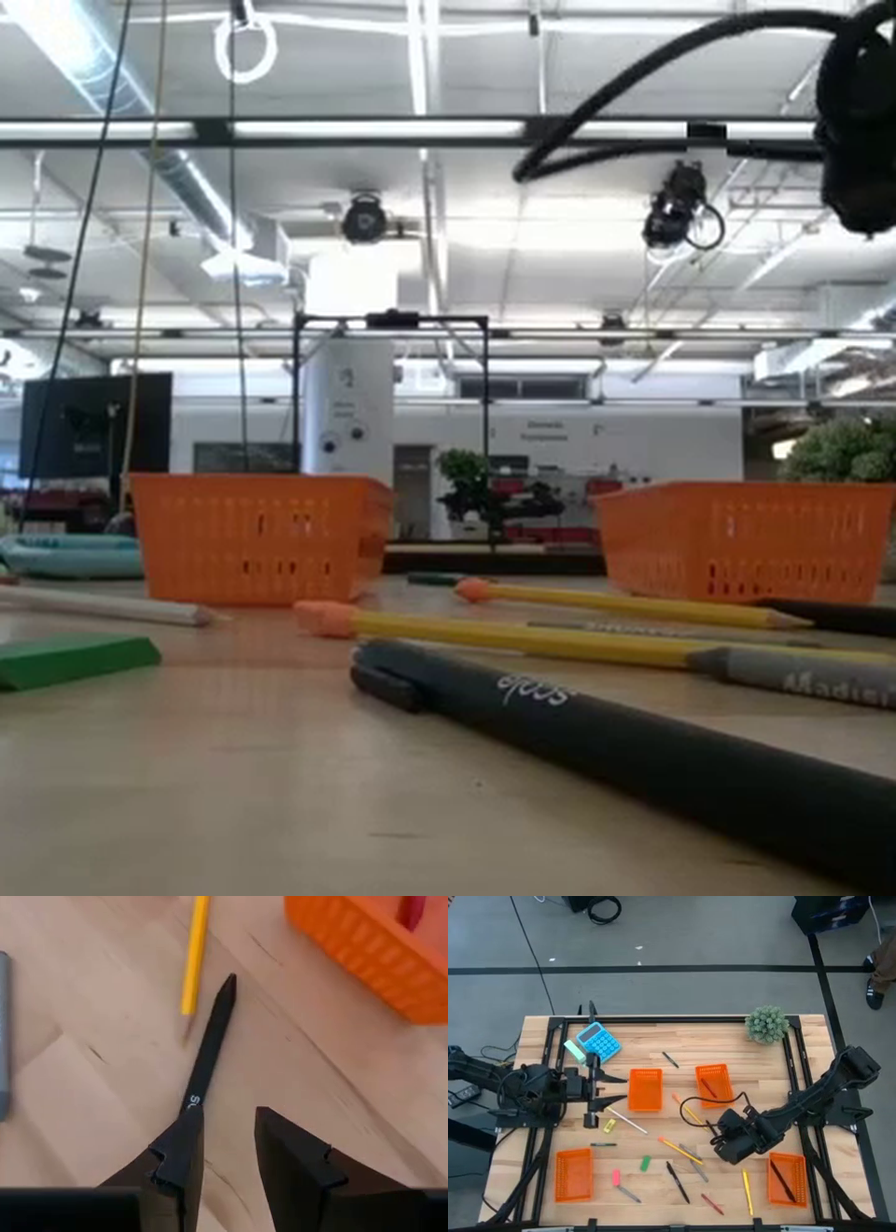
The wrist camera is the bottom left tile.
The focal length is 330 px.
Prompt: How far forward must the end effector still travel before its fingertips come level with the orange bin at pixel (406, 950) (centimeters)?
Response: 2.4

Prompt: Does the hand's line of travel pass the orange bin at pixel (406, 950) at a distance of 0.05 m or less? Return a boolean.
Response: False

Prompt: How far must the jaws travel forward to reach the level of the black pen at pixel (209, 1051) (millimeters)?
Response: 56

